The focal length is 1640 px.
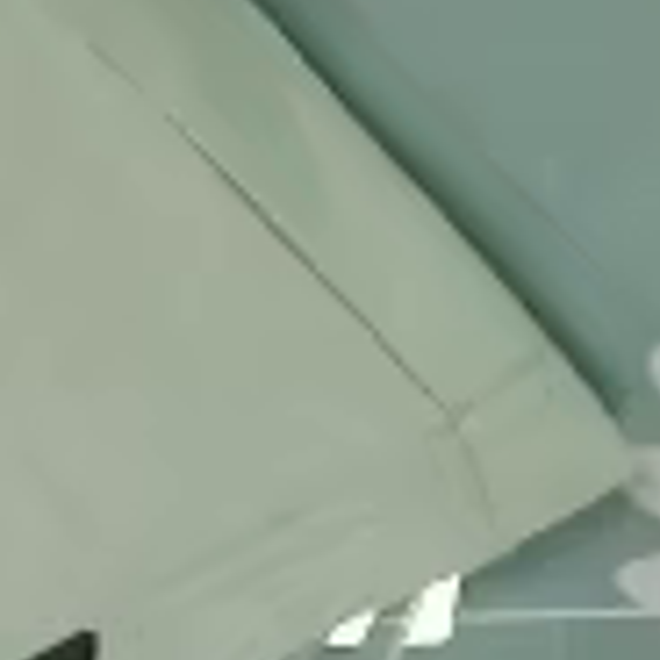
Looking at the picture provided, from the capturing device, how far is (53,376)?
30.1 cm

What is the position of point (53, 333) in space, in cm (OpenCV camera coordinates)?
(-4.9, 0.1, 29.5)

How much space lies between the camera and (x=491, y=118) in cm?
23.3

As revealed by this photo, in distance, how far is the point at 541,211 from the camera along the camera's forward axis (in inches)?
9.30

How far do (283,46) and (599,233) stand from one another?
0.054 metres

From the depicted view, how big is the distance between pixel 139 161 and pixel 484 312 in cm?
6.2

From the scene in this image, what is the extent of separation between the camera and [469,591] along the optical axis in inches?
10.98

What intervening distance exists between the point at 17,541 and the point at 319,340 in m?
0.097

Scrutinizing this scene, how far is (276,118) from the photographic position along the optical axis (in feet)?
0.821

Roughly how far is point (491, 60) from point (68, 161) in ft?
0.264

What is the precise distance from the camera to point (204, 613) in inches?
12.41

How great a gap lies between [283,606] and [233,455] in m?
0.033

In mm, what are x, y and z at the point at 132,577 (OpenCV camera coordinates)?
(-38, 48, 320)

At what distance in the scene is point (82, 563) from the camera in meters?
0.324

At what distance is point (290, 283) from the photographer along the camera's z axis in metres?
0.265

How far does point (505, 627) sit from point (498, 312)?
0.204 ft

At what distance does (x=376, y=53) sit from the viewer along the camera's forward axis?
237mm

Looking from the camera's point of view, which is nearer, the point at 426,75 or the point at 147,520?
the point at 426,75

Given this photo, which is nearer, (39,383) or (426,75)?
(426,75)

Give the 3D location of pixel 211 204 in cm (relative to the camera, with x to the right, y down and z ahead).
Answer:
(-1.9, -2.0, 26.4)
